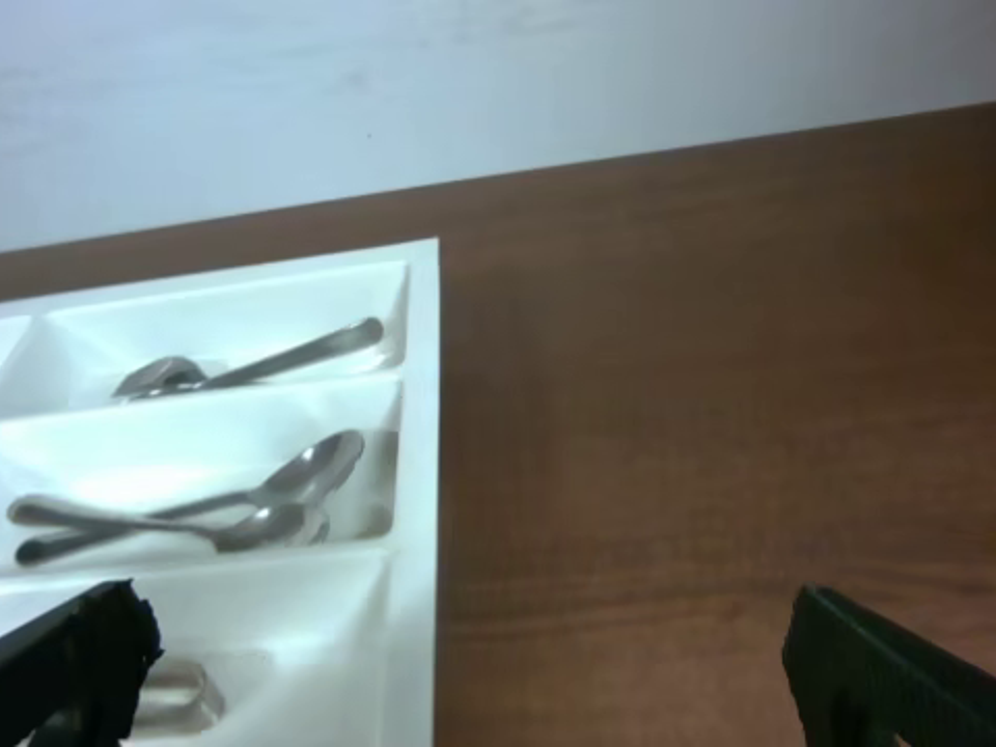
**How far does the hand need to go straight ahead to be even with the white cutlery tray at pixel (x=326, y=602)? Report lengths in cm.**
14.0cm

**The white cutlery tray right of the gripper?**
no

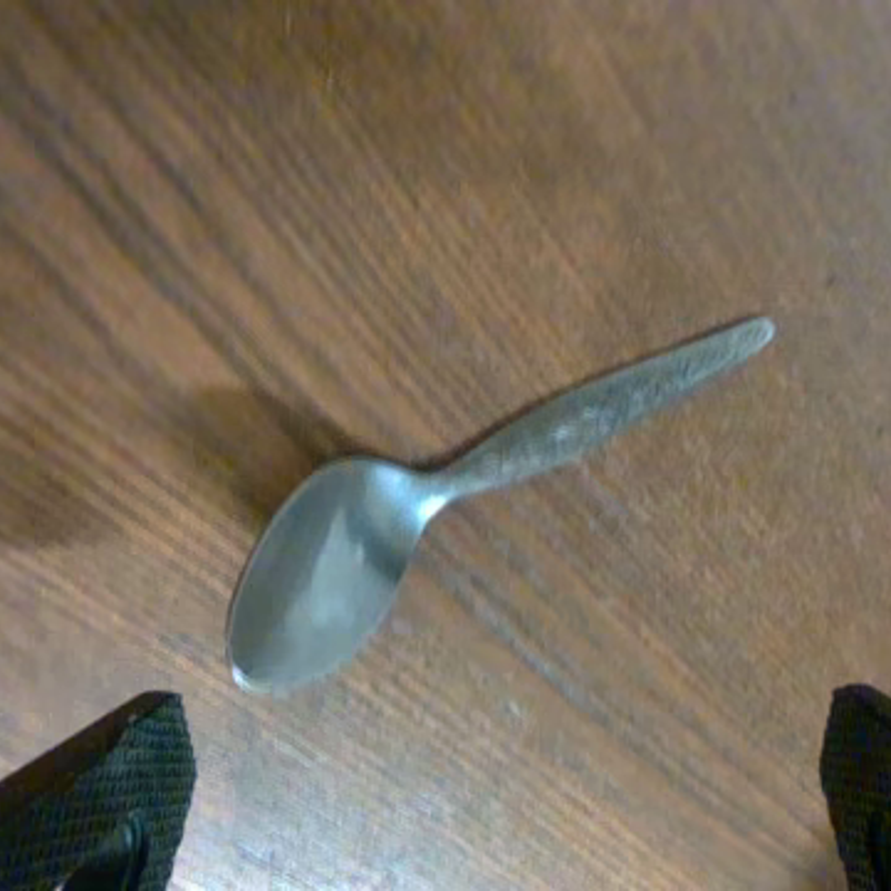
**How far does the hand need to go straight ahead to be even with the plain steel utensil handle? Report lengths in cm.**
7.2cm

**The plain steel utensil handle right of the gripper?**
yes

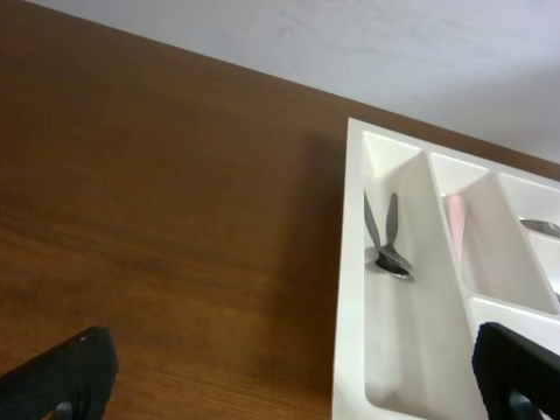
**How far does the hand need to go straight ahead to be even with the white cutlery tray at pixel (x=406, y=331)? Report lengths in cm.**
15.2cm

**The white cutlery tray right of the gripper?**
yes

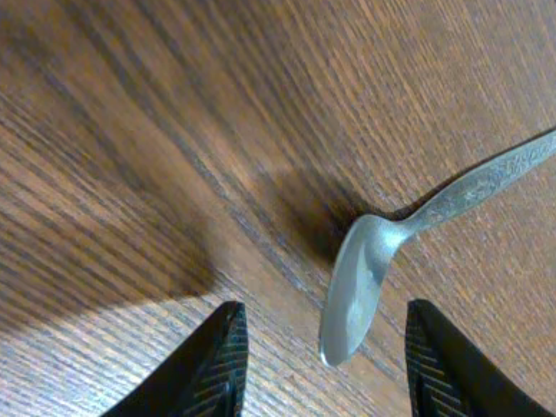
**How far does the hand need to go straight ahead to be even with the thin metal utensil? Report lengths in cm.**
3.6cm

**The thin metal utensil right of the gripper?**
yes

